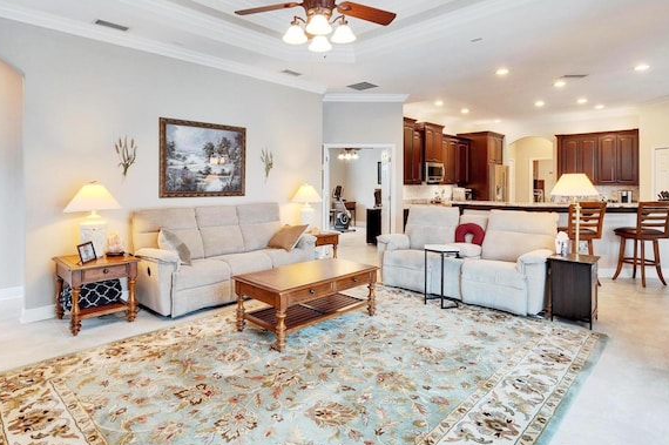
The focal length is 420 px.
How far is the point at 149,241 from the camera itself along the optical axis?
455 centimetres

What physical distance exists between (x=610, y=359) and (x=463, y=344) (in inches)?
41.8

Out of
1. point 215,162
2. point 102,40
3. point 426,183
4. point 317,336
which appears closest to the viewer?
point 317,336

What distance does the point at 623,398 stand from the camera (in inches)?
97.2

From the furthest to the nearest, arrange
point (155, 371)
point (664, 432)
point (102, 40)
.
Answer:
1. point (102, 40)
2. point (155, 371)
3. point (664, 432)

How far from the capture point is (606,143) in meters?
8.77

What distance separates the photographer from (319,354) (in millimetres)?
3184

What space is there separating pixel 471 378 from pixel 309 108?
4899mm

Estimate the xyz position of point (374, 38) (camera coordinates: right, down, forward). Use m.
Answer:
(0.47, -2.11, 4.83)

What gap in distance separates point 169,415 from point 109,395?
0.51 metres

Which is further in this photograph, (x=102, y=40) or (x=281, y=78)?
(x=281, y=78)

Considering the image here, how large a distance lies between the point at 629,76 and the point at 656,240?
248 cm

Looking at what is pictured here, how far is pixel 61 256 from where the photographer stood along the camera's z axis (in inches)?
165

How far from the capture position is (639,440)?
2.06m

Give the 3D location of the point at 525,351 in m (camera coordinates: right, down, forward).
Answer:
(1.48, 1.00, 3.18)

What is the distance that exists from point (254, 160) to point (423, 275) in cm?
280

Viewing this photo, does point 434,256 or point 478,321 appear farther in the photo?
point 434,256

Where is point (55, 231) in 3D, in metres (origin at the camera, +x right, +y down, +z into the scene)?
(-2.76, 0.10, 4.22)

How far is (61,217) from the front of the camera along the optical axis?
13.9 ft

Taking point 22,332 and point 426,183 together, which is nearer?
point 22,332

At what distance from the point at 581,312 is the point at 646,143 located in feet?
19.4

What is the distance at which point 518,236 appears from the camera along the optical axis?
15.0 feet

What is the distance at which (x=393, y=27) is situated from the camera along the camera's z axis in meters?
4.57
